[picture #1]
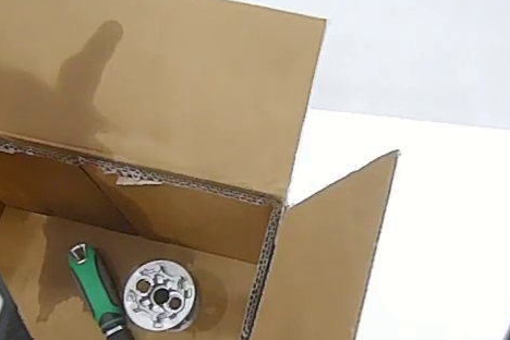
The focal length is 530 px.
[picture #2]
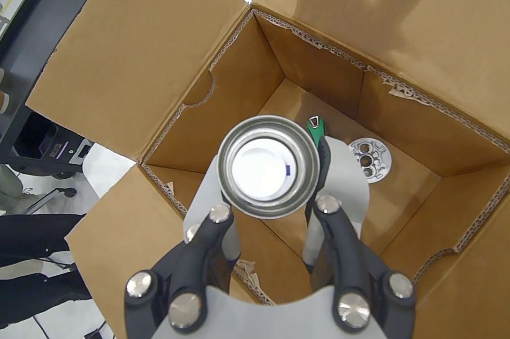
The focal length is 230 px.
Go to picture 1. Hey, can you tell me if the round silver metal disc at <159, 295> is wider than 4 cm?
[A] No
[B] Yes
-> B
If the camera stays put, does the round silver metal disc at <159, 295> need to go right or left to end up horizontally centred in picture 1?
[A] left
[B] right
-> B
